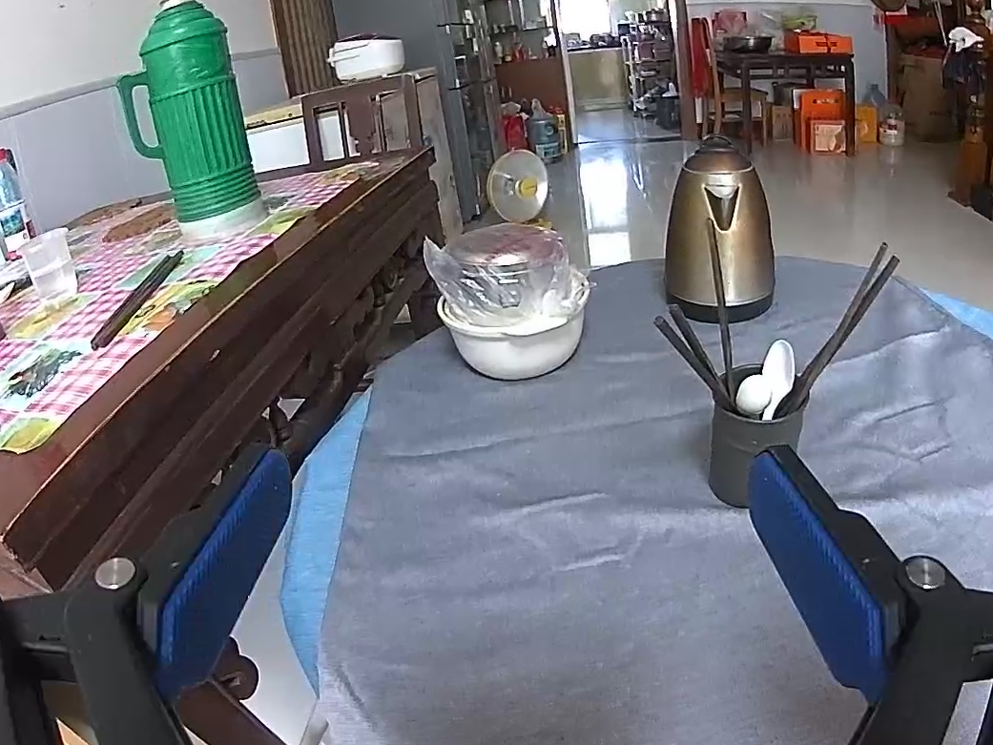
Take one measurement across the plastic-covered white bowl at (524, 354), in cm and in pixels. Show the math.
True size ≈ 14.7 cm
Edges: (453, 340), (580, 335)
Apparent size = √((580 - 453)² + (340 - 335)²) = 127 px
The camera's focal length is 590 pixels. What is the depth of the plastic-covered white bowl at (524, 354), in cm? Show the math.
Distance from the camera = focal length × true size / apparent size = 590 × 14.7 / 127 = 68.3 cm
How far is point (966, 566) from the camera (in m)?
0.32
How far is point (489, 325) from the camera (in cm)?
64.7
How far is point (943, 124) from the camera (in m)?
3.73
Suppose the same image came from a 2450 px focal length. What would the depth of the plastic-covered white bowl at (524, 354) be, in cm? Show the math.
Distance from the camera = focal length × true size / apparent size = 2450 × 14.7 / 127 = 283.6 cm
